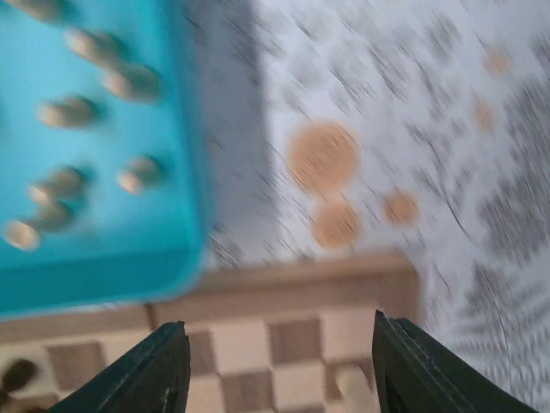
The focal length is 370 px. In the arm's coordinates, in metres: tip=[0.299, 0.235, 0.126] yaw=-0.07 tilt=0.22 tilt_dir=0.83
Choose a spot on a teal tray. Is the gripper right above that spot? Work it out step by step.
Teal tray: at (124, 255)
Going straight down, the gripper lands at: (262, 215)
Offset right in the picture ≈ -0.078 m
Offset up in the picture ≈ -0.019 m
Picture right, in the arm's axes = (cos(yaw), sin(yaw)) = (cos(-0.07), sin(-0.07)) = (0.998, -0.070)
Picture up, in the arm's axes = (-sin(yaw), cos(yaw)) = (0.070, 0.998)
Move = offset right × picture right + offset up × picture up = -0.078 × (0.998, -0.070) + (-0.019) × (0.070, 0.998) = (-0.079, -0.014) m
New position = tip + move = (0.299, 0.235) + (-0.079, -0.014) = (0.220, 0.221) m
Distance to move = √((-0.079)² + (-0.014)²) = 0.080 m
Lined up (within 0.02 m)? 0.080 ≥ 0.02, so no
